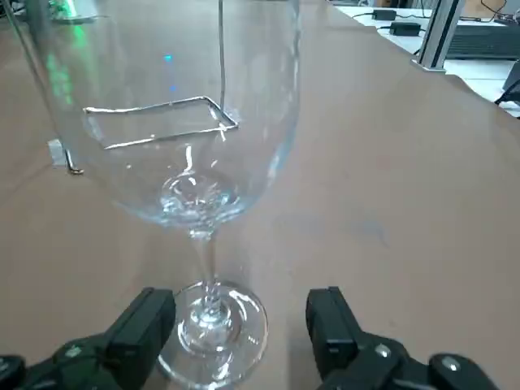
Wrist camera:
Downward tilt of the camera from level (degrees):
37
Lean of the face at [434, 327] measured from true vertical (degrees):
90
